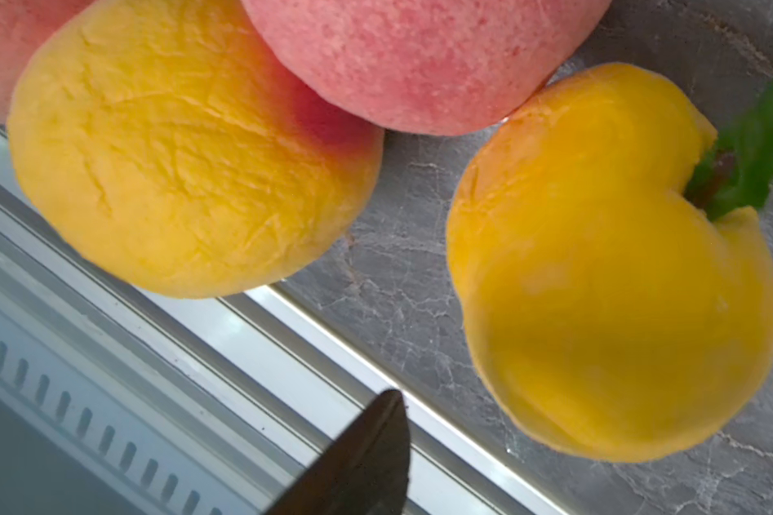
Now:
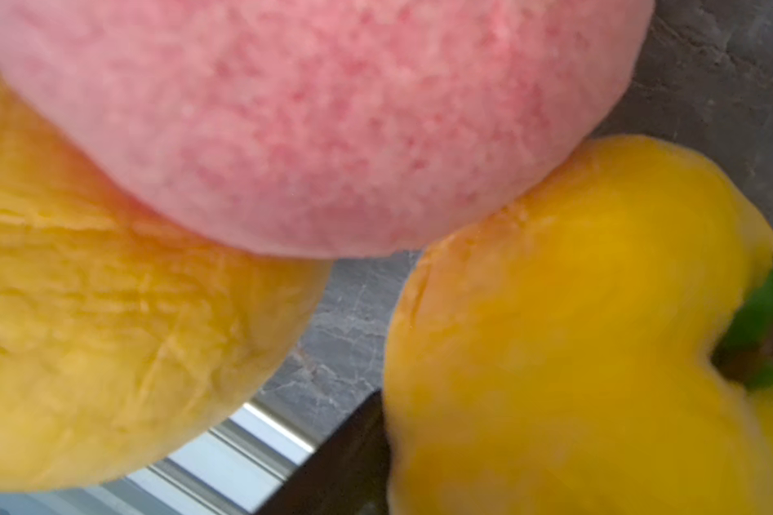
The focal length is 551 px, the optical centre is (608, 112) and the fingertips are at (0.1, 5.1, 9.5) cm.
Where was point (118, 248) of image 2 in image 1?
[264, 148]
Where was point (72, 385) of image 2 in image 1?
[213, 225]
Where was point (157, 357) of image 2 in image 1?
[263, 224]
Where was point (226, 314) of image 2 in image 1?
[310, 211]
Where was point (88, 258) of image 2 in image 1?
[247, 149]
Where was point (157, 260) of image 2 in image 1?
[283, 164]
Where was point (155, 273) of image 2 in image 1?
[280, 170]
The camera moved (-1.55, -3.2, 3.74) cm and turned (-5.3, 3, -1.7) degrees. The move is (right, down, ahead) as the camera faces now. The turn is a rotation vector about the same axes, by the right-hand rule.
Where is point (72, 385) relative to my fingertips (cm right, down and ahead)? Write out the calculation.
Match in image 1: (213, 225)
Lens distortion: small
With the camera's turn undone = (213, 225) rotated by (5.3, -3, 1.7) degrees = (171, 164)
Shift in y = 164 - 385 = -221 px
Pixels from centre = 164 - 112 = 52 px
Depth = (focal length × move down - pixels from centre × move ahead) / shift = (551 × (-3.2) - 52 × 3.74) / (-221) = (-1763.2 - 194.48) / (-221) = -1957.68 / (-221) = 8.9 cm
Right of the camera ≈ -8.7 cm
Down from the camera ≈ 4.1 cm
Offset = (right, down, depth) - fingertips = (-8.7, 4.1, 8.9) - (0.1, 5.1, 9.5) = (-8.8, -1.0, -0.6) cm
Would the fingertips close on that exact spot? no
